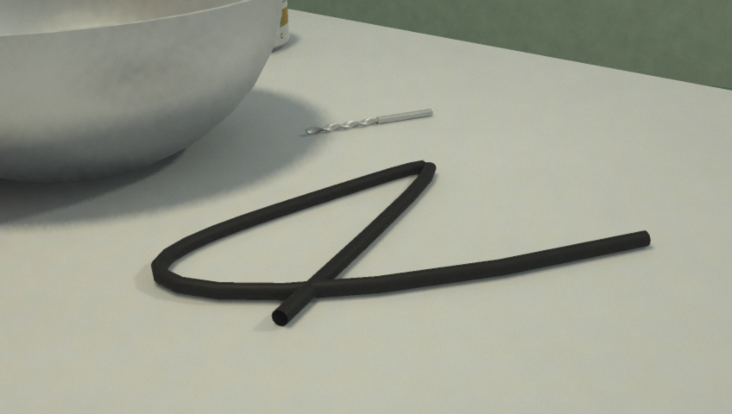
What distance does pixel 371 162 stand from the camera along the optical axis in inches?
14.35

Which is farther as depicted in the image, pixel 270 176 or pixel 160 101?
pixel 270 176

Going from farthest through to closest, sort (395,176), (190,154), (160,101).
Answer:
(190,154)
(395,176)
(160,101)

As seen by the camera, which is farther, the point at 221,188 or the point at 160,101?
the point at 221,188

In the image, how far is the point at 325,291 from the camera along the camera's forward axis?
0.253m

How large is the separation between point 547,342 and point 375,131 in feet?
0.636

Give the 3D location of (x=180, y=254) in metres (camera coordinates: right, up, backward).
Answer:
(-0.059, -0.015, -0.283)

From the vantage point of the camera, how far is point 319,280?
25.5 centimetres

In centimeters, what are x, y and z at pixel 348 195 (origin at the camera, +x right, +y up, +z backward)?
(-0.7, 0.4, -33.1)

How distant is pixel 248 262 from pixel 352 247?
34 mm

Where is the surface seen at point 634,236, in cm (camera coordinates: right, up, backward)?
(8.4, -0.9, -27.6)

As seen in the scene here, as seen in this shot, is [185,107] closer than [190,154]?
Yes

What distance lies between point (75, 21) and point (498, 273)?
0.291 m

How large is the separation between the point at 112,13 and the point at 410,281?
0.896 feet

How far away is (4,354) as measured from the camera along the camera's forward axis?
23.4 cm

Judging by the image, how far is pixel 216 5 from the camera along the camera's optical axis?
1.434 ft

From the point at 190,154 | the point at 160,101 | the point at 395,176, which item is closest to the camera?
the point at 160,101

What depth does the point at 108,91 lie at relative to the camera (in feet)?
0.992

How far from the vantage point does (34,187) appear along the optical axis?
353mm

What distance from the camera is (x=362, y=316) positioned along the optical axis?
24.5 cm

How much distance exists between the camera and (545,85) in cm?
46.8

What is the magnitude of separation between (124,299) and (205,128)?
0.370ft

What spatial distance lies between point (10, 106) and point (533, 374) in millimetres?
194
